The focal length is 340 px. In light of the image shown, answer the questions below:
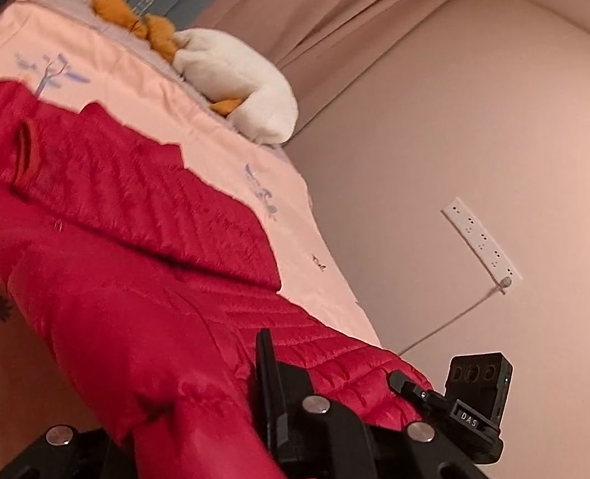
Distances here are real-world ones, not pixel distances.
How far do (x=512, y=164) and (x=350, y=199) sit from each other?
752 millimetres

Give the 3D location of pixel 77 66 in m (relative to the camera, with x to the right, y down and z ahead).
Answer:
(-0.422, -0.363, 0.526)

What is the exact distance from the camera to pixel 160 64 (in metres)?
0.732

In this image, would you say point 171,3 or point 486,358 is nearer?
point 486,358

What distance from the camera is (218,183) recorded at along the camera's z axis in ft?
2.265

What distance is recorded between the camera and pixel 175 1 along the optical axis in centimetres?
111.7

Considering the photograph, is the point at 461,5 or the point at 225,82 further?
the point at 461,5

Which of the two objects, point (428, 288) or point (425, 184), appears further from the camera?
point (425, 184)

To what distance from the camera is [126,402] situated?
0.061m

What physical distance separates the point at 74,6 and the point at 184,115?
1.426 ft

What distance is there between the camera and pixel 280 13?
52.71 inches

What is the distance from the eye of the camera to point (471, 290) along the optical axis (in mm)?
1104

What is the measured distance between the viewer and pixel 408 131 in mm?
1483

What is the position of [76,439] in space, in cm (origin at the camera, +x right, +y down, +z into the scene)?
(-5.0, 4.8, 5.8)

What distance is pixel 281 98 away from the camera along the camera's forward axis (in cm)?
100.7

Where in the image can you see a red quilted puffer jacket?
[133,249]

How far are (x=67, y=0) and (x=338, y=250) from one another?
1.352 metres

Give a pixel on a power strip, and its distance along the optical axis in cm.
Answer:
(483, 240), 114.3 cm

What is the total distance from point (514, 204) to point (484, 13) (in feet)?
3.954
